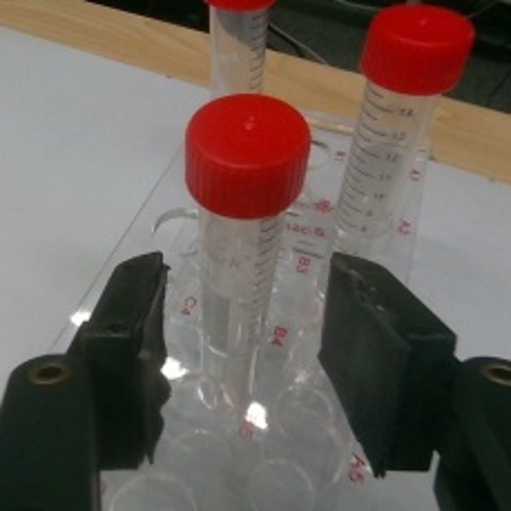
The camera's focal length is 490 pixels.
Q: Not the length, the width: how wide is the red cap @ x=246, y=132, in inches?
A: 0.8 in
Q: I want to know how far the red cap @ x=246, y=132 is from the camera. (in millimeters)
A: 78 mm
